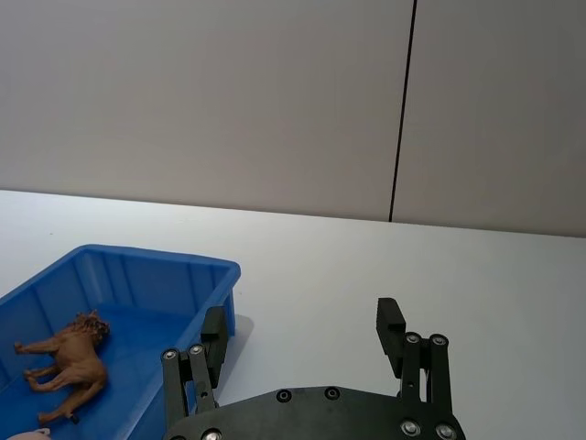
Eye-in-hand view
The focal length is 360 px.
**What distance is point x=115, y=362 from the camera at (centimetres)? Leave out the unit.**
32.2

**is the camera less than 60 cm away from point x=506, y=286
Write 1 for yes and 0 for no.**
1

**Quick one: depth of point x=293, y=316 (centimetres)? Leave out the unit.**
37.8

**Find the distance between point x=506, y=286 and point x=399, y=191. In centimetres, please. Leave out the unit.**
19.8

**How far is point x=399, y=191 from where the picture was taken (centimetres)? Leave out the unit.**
54.6

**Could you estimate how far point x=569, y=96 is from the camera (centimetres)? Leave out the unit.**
44.0

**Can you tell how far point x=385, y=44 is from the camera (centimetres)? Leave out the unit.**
46.6

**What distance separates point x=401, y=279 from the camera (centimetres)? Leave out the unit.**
43.2

